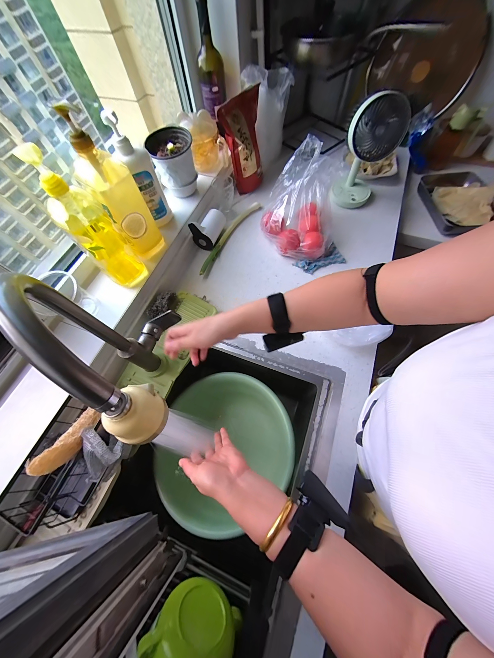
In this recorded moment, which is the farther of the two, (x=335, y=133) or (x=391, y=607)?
(x=335, y=133)

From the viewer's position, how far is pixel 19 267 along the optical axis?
61.7 cm

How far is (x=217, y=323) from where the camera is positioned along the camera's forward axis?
1.153 feet

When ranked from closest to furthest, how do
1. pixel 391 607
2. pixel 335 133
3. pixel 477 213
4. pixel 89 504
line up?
pixel 391 607 < pixel 89 504 < pixel 477 213 < pixel 335 133

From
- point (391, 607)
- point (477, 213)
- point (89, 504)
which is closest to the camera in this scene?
point (391, 607)

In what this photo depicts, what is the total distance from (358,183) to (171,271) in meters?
0.688

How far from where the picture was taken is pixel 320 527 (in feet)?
0.883

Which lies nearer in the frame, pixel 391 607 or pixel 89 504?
pixel 391 607

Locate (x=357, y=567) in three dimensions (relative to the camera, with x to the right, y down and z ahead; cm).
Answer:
(11.8, 25.6, 24.5)

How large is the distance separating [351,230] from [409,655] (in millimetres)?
815

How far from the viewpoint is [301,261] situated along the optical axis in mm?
669

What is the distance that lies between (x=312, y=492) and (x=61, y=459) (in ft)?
1.268

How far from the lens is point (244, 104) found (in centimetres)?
63.7

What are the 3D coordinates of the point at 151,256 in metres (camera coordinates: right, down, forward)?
(-0.256, -0.195, 0.612)

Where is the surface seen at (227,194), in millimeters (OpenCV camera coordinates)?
(-58, -405, 688)

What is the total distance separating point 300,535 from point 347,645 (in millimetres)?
81

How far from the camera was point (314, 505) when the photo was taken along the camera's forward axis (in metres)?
0.301

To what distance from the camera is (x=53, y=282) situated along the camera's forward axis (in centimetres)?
48.6

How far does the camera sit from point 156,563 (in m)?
0.293

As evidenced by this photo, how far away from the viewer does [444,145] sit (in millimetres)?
890

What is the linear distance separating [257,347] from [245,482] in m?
0.316

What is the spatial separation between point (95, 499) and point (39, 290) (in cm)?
43.2

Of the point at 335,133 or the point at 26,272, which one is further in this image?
the point at 335,133
